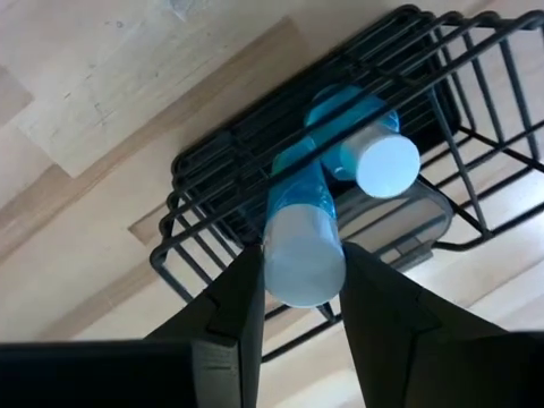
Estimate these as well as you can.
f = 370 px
whats closer to the camera pixel <186, 79> or pixel <281, 187> Answer: pixel <281, 187>
is pixel <226, 86> more distant from the lens than pixel <306, 328> Answer: no
How far into the scene is pixel <163, 44>, counting from the camera in millimeters? Number only. Answer: 189
How far is it from pixel <281, 187> over to pixel <163, 44> in millimeters? Number only. Answer: 115
